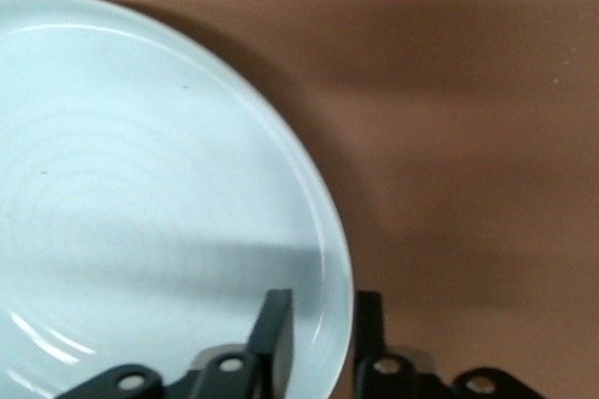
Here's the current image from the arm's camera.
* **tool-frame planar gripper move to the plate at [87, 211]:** 8.2 centimeters left; 2.8 centimeters up
